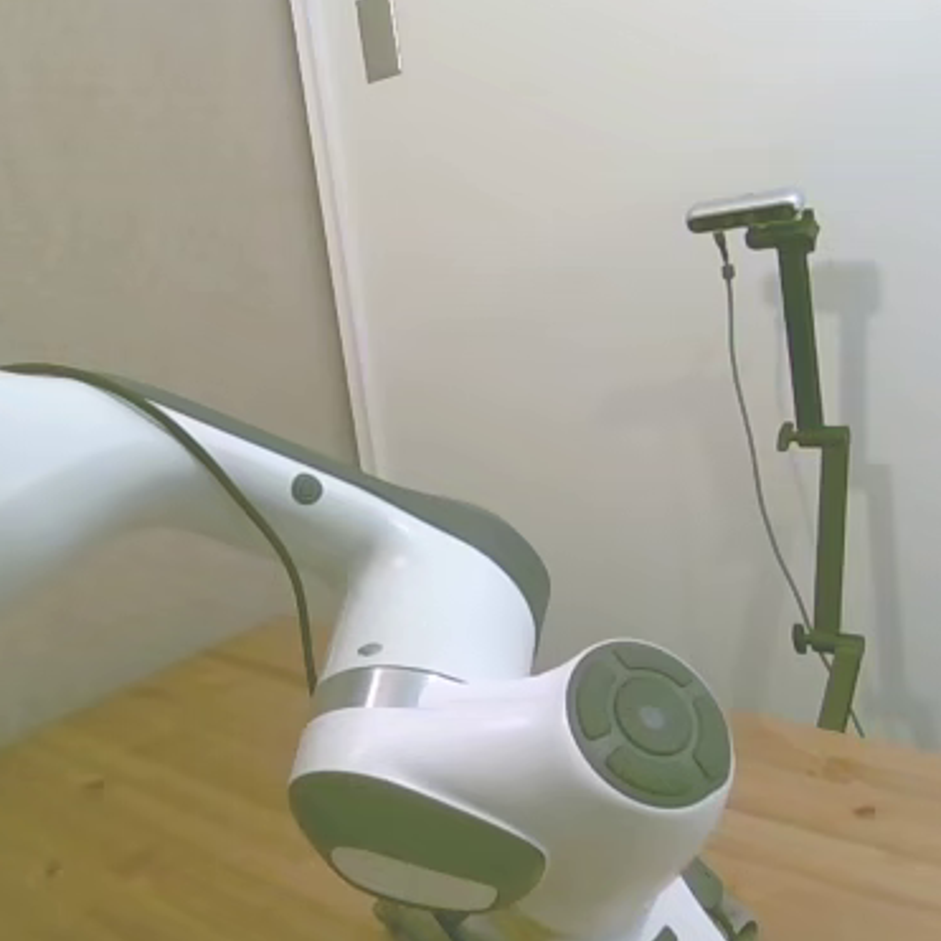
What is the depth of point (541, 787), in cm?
37.7
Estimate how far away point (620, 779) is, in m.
0.361
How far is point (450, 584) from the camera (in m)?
0.444
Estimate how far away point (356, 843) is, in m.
0.390
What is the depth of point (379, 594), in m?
0.448
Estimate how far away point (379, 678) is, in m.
0.413
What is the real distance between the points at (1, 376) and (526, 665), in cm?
25.0
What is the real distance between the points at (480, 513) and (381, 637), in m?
0.082
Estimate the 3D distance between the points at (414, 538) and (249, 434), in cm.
8.8
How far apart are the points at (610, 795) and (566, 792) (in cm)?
1.7
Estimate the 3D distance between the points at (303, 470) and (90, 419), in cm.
9.9
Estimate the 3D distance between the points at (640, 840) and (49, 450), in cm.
26.1
